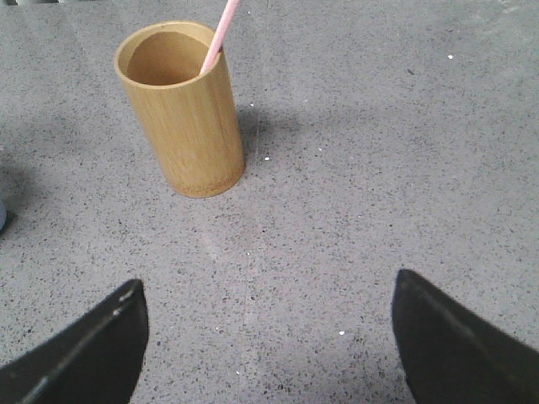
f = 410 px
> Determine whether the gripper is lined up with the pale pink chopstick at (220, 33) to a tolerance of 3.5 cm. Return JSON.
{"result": false}
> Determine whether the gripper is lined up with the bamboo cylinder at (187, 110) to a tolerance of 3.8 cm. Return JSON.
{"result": false}
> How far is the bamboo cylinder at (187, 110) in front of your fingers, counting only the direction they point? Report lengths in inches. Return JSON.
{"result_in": 7.9}
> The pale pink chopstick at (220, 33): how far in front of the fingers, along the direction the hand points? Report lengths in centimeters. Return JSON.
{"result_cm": 20.6}
